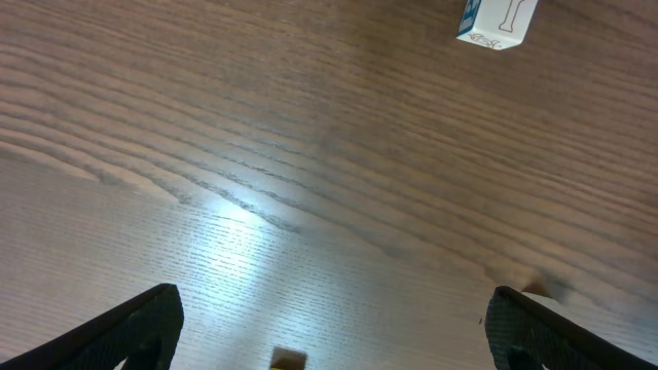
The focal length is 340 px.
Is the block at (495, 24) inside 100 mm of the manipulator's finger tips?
no
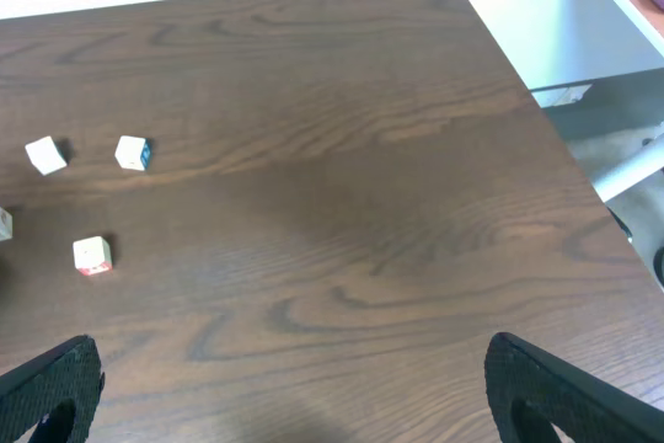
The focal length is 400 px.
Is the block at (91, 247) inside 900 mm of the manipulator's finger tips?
yes
